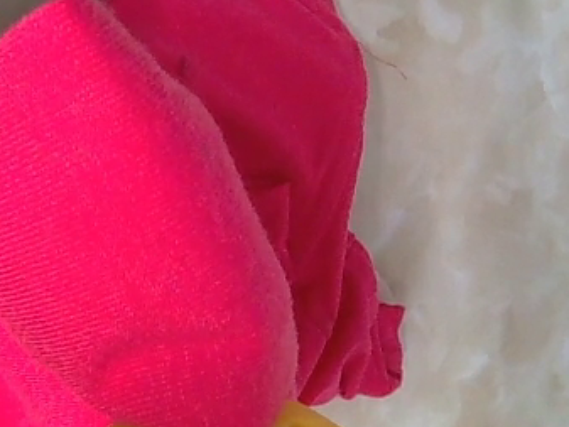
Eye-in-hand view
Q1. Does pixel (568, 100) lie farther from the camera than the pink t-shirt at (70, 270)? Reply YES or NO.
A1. YES

